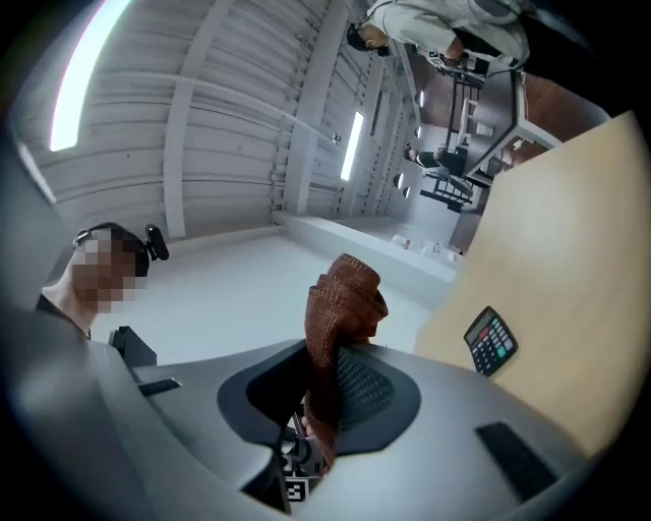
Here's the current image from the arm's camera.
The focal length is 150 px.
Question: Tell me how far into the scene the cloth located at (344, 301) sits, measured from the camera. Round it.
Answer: ~10 cm

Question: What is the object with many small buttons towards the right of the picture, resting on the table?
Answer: A calculator

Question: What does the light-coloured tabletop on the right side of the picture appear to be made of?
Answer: Wood or wood laminate

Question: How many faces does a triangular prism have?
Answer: Five

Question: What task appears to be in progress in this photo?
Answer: A gripper appears to be picking up or moving a piece of brown fabric.

